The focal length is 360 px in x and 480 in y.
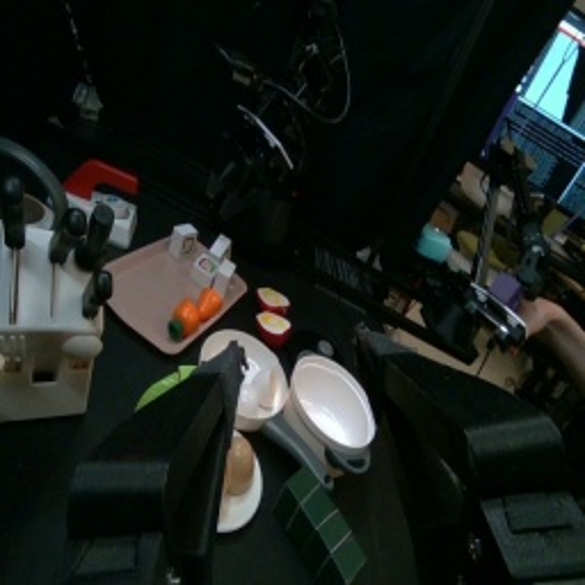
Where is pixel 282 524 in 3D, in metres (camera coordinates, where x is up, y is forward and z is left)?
(-0.178, 0.369, 0.012)

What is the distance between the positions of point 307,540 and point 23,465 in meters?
0.26

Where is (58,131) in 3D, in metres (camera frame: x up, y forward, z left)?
(0.240, 0.691, 0.458)

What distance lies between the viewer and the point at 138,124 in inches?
32.39

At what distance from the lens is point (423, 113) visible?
29.68 inches

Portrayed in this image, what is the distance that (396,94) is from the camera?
74.7 centimetres

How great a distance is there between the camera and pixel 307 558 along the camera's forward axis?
0.35 m

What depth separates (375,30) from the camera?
70.2 centimetres

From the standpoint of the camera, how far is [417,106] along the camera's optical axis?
2.455ft

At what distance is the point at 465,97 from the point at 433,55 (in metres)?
0.10

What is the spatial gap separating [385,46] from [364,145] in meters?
0.15

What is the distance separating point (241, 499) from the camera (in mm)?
356

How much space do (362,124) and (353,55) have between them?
4.15 inches

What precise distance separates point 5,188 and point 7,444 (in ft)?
0.57

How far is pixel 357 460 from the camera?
0.42 m

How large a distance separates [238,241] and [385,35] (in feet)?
1.38

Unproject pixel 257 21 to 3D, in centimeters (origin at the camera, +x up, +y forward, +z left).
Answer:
(40.8, 70.7, 7.3)

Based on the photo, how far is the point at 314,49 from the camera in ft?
2.07
